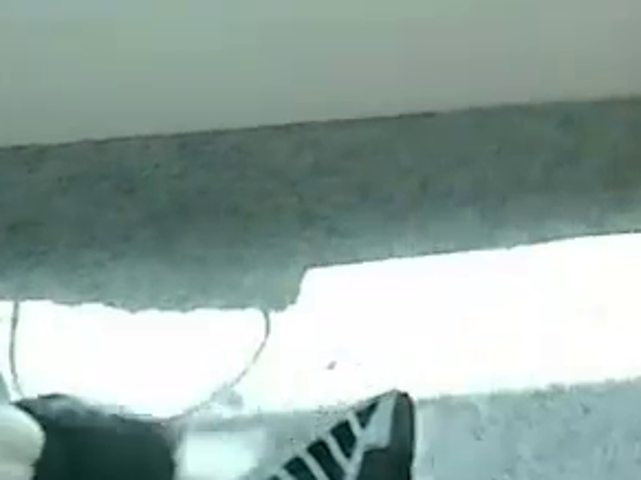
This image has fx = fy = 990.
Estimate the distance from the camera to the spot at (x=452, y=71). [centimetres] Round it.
It's roughly 51 centimeters from the lens.
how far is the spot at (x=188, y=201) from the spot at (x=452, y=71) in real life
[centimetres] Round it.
~15 centimeters
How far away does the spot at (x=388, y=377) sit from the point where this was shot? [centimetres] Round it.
Roughly 37 centimeters.
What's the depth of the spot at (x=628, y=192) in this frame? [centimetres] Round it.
Around 45 centimeters.
